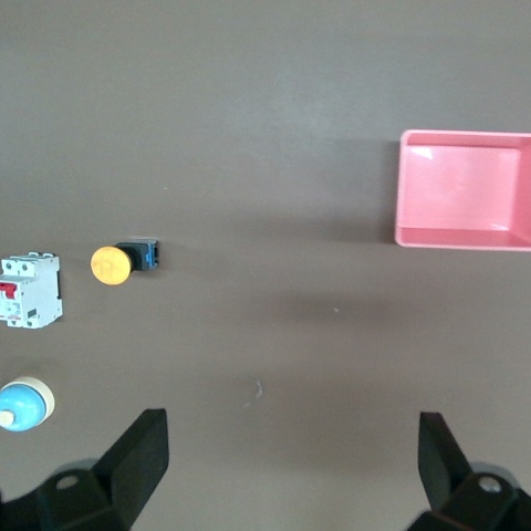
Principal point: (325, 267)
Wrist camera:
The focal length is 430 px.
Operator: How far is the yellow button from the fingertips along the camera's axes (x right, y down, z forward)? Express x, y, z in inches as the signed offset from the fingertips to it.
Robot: (-8.0, -2.5, 10.2)
